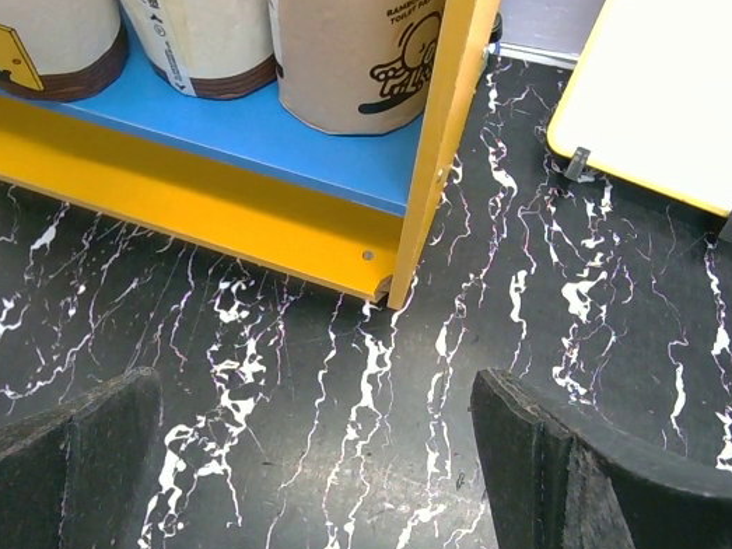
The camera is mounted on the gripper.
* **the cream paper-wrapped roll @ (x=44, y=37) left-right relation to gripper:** left
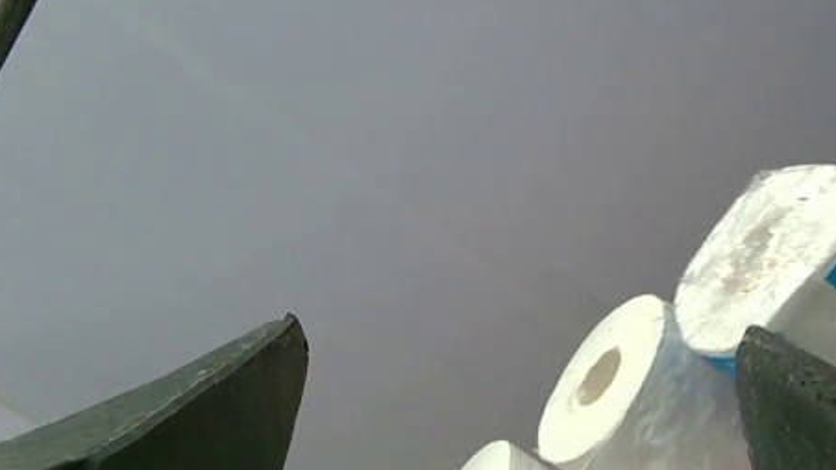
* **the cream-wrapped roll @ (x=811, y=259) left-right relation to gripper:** right
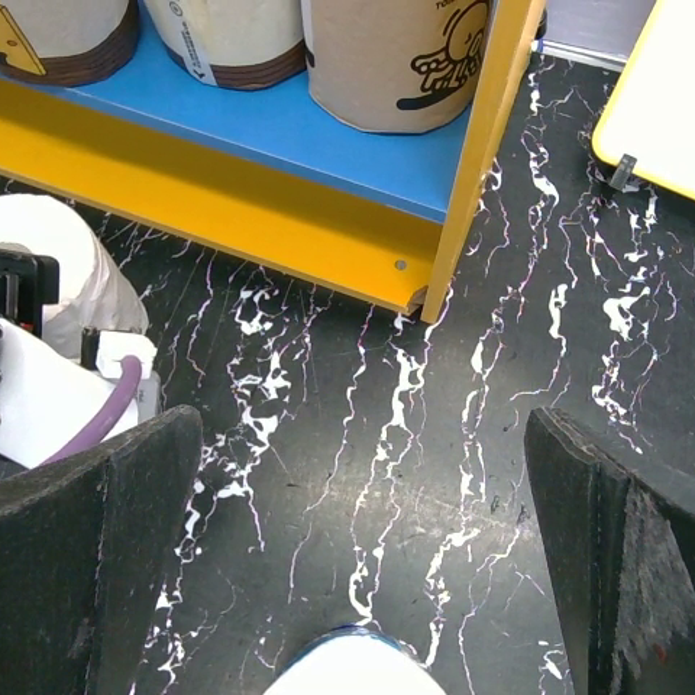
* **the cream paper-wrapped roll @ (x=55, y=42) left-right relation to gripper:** left
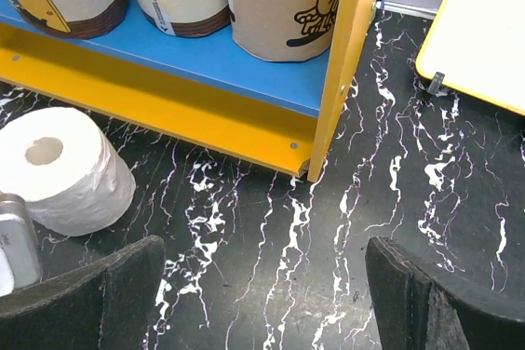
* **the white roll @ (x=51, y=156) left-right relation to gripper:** left
